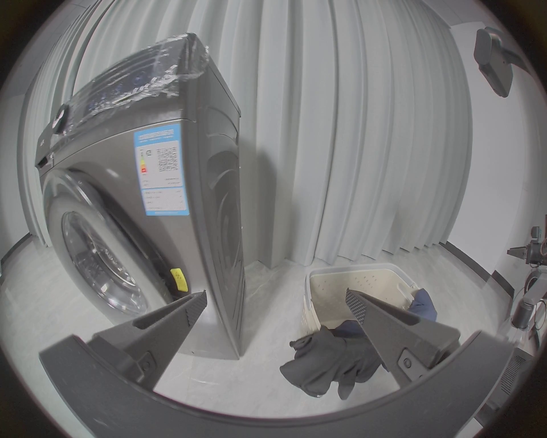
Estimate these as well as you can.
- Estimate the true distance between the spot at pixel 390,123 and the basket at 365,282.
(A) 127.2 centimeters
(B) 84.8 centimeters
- (B)
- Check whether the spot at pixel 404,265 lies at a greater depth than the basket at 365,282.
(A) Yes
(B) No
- (A)
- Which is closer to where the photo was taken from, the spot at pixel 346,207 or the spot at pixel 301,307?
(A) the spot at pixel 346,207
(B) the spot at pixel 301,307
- (B)
